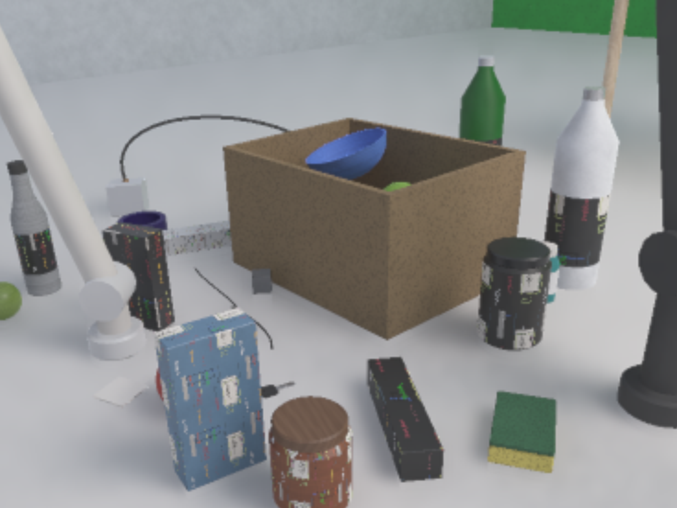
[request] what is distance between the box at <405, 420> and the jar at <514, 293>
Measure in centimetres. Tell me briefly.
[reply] Around 26.9 cm.
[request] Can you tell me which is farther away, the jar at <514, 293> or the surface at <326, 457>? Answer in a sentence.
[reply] The jar at <514, 293> lies farther out.
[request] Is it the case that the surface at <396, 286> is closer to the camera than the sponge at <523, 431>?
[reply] No
